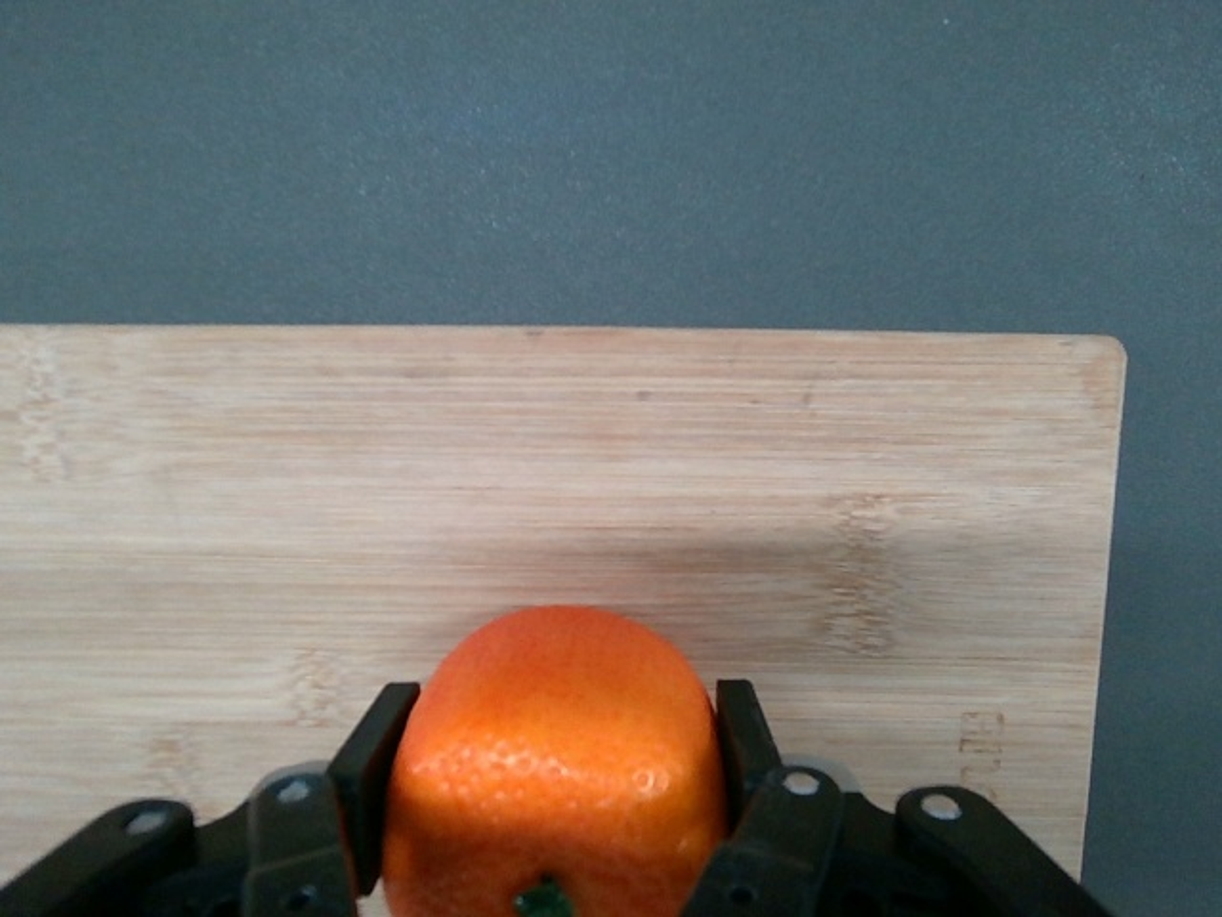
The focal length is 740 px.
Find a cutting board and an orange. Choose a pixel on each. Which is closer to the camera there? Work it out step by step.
Cutting board: at (260, 520), depth ≈ 16.6 cm
Orange: at (558, 784), depth ≈ 11.3 cm
Compare the depths: 11.3 < 16.6
Answer: orange
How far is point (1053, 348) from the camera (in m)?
0.157
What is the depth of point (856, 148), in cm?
16.7
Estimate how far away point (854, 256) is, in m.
0.169
